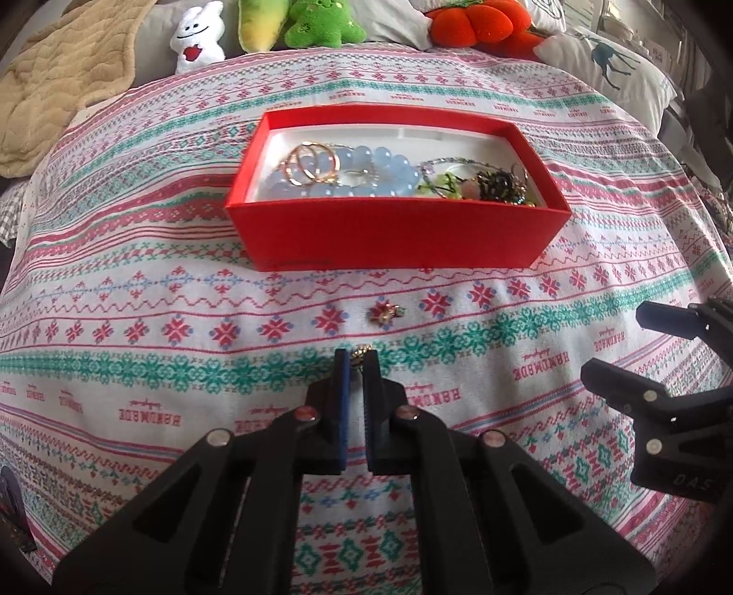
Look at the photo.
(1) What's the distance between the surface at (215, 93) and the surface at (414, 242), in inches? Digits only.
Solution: 13.5
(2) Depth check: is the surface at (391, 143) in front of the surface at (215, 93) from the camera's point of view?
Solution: Yes
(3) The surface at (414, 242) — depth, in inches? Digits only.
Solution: 5.6
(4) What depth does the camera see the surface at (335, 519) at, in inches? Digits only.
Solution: 3.6
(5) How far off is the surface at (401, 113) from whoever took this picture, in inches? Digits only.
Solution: 6.4
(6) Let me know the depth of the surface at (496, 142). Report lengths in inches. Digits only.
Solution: 6.5
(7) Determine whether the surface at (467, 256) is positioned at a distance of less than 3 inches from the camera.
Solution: No
